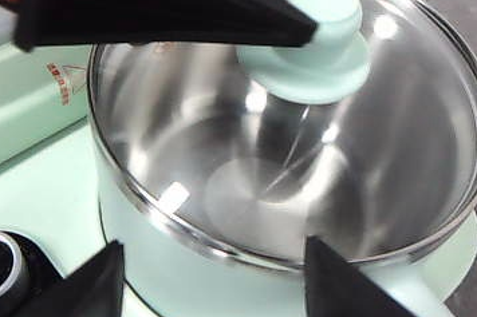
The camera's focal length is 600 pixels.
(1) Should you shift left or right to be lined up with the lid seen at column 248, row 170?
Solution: right
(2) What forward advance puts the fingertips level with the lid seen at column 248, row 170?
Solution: 6.9 inches
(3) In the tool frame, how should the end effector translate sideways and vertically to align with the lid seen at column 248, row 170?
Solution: right 0.7 inches, down 2.7 inches
